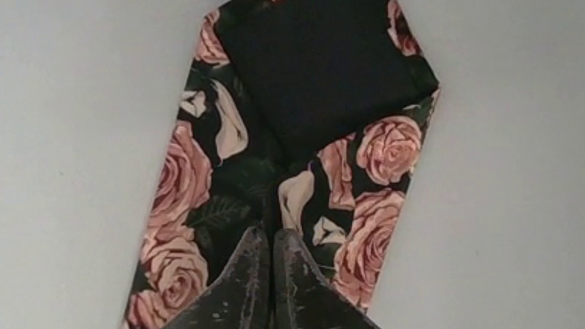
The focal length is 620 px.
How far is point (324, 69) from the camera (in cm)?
20.2
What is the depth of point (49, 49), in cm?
19.5
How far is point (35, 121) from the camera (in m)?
0.194
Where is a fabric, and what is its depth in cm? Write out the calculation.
Location: (308, 96)
Edges: (176, 124), (408, 187)
Apparent size = sqrt((408 - 176)^2 + (187 - 124)^2) = 240 px
Actual size ≈ 7.8 cm
Depth = focal length * actual size / apparent size = 620 * 7.8 / 240 = 20.1 cm
